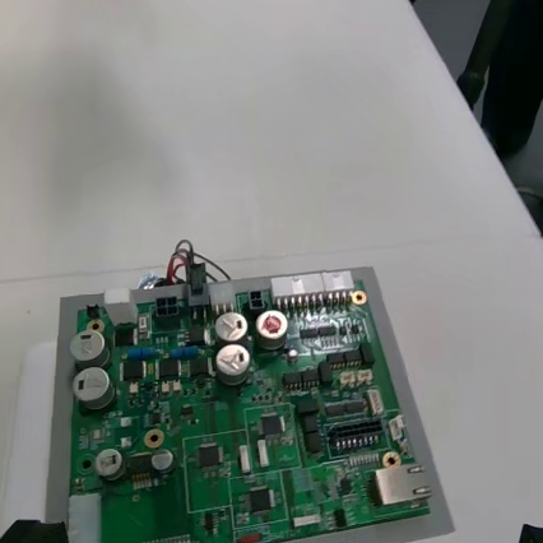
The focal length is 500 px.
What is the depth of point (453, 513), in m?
0.375
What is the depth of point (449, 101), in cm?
68.4
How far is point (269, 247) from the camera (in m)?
0.505
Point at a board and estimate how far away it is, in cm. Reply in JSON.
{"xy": [324, 428], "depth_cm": 26.7}
